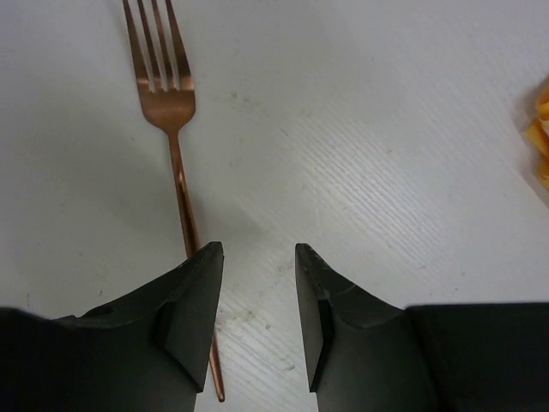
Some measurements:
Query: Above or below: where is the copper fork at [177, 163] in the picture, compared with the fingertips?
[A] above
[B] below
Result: [A] above
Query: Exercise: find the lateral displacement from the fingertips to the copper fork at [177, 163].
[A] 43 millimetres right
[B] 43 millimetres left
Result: [B] 43 millimetres left
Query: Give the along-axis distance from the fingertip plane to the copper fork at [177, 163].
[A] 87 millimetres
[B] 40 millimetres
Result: [B] 40 millimetres
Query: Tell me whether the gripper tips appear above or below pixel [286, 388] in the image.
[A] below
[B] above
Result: [B] above
